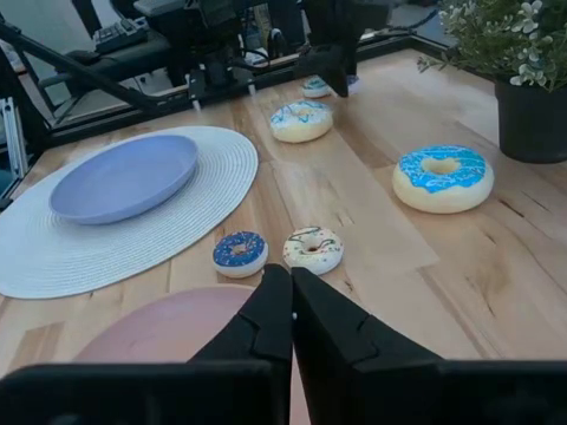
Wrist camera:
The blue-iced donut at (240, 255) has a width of 1.9 inches.
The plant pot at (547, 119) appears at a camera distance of 12.8 inches.
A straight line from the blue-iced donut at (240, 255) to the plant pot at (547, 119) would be 11.2 inches long.
